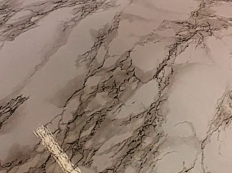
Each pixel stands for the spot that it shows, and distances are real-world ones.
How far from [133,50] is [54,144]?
0.541ft

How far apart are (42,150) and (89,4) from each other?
243 millimetres

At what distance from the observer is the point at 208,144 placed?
247mm

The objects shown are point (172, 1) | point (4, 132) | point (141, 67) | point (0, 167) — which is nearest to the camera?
point (0, 167)

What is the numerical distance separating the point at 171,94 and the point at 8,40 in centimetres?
24.1

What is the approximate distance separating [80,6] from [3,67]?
0.157m

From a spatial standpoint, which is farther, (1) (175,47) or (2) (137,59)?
(1) (175,47)

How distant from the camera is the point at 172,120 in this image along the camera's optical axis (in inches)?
10.14

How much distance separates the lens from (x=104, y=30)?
31.9 cm

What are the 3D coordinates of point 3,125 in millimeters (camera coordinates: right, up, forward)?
(-130, -42, 227)

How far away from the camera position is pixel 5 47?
0.283m

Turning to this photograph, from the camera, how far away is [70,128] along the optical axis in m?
0.237

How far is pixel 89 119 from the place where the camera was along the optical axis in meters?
0.245

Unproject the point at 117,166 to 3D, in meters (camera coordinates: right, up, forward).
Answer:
(0.001, -0.084, 0.221)

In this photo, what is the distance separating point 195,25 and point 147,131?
0.733ft

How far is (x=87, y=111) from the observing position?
250mm

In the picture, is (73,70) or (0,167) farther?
(73,70)

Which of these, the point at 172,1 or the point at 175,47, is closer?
the point at 175,47

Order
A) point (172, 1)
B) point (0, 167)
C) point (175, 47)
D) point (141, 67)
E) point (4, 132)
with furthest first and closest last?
point (172, 1)
point (175, 47)
point (141, 67)
point (4, 132)
point (0, 167)

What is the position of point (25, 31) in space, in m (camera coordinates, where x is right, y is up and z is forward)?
(-0.135, 0.083, 0.302)

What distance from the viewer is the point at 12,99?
245 millimetres

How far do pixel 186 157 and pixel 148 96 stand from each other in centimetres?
8.8

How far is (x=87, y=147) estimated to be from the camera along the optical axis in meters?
0.228
